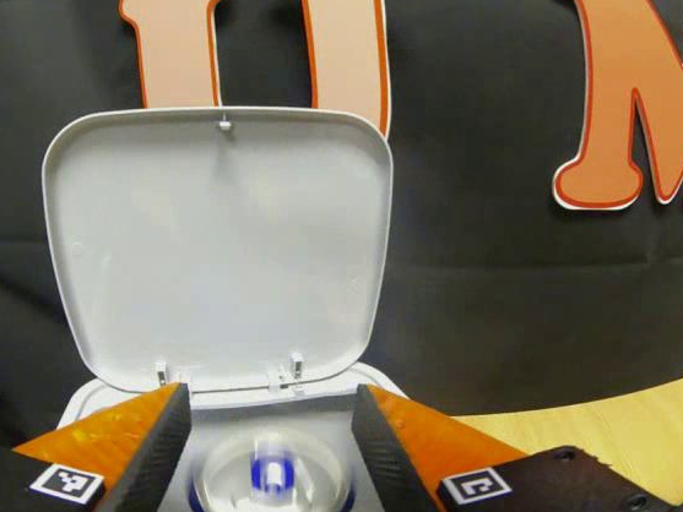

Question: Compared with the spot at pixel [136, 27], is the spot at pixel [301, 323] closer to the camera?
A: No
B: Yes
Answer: B

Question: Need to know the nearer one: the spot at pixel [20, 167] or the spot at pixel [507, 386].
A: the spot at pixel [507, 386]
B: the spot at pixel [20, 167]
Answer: B

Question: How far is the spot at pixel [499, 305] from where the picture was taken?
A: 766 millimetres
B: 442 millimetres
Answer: B

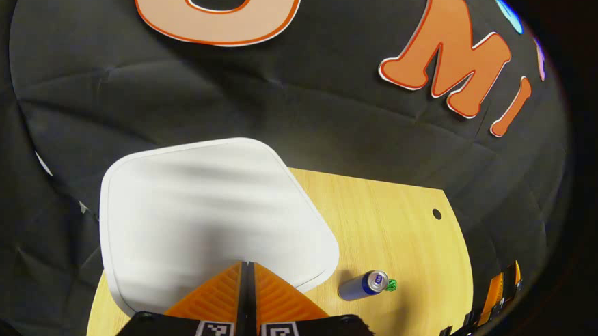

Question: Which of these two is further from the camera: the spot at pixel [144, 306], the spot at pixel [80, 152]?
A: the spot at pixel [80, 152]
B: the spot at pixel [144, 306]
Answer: A

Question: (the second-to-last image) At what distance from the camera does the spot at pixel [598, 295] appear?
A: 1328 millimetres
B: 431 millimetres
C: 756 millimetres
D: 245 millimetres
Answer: B

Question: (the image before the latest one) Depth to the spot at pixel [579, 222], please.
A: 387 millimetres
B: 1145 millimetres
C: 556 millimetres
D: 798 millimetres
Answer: A

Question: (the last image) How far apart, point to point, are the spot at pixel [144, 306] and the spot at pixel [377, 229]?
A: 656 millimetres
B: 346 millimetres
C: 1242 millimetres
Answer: A

